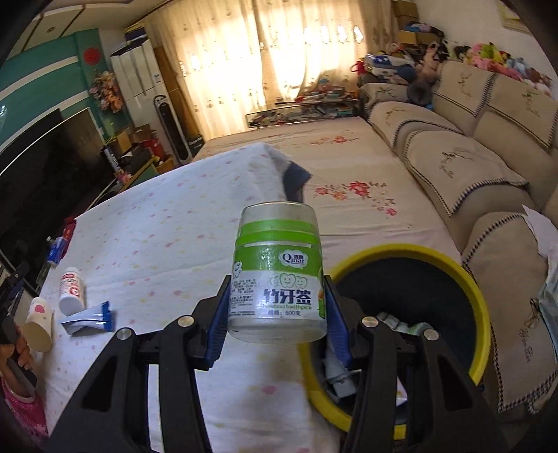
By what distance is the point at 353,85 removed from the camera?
207.0cm

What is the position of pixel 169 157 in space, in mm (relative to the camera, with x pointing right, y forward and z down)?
(-1280, 2218, -836)

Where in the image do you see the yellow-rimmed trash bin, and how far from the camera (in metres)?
(430, 290), 0.235 metres

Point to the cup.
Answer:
[38,323]

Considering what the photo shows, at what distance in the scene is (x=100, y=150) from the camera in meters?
1.47

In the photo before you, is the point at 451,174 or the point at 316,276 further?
the point at 451,174

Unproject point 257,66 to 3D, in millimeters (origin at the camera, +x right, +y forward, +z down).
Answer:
(-233, 2039, -1951)

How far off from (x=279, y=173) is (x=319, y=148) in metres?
1.29

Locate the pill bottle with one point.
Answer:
(72,291)

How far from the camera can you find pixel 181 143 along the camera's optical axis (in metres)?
2.23

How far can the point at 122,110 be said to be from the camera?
177.5 cm

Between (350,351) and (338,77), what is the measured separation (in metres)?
2.81

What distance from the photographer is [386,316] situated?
1.001ft

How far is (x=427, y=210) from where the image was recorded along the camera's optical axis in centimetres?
87.1

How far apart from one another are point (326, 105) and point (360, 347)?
2.50 metres

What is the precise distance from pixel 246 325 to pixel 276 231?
0.05m

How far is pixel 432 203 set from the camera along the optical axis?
894 mm

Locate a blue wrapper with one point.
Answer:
[90, 319]

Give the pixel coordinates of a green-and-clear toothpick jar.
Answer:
(277, 271)

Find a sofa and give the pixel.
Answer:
(488, 168)

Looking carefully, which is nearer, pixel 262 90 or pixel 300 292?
pixel 300 292

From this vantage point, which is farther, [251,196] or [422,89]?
[422,89]

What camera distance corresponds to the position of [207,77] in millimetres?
2110
